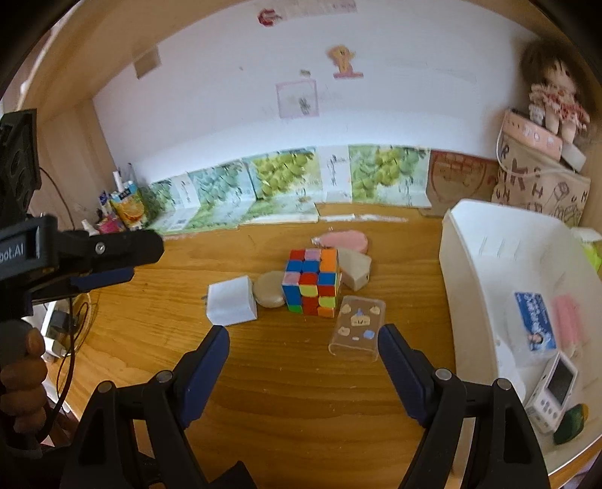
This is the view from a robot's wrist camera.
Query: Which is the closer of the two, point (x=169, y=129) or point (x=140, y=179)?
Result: point (x=169, y=129)
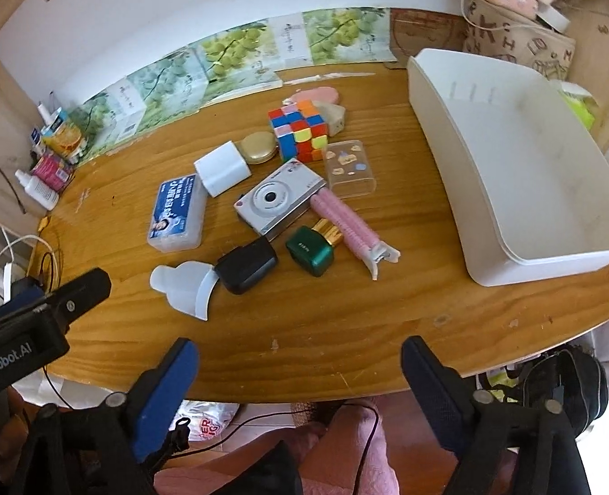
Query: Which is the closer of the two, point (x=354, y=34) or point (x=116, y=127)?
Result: point (x=354, y=34)
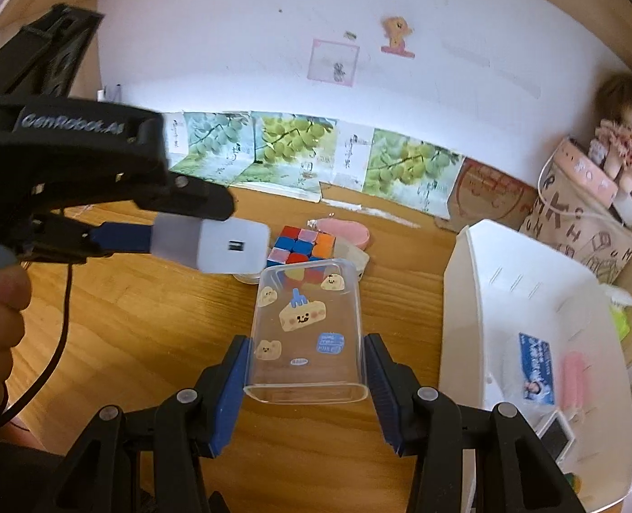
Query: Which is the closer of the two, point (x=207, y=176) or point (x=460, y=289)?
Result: point (x=460, y=289)
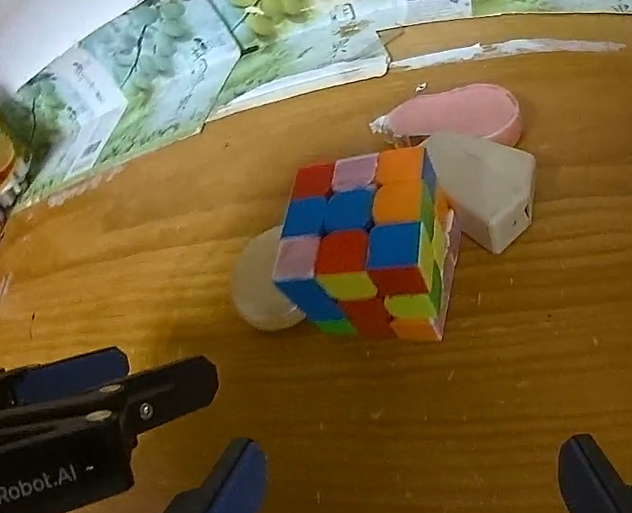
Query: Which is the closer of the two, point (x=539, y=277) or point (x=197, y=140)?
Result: point (x=539, y=277)
